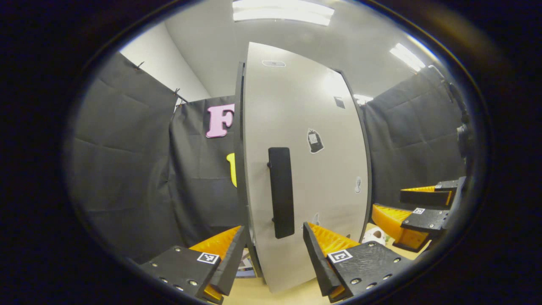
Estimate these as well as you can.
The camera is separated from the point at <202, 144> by 37.8 inches.
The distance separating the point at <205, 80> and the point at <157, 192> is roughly 101.8 inches.
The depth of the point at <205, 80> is 84.9 inches.
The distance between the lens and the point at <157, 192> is 25.9 inches.
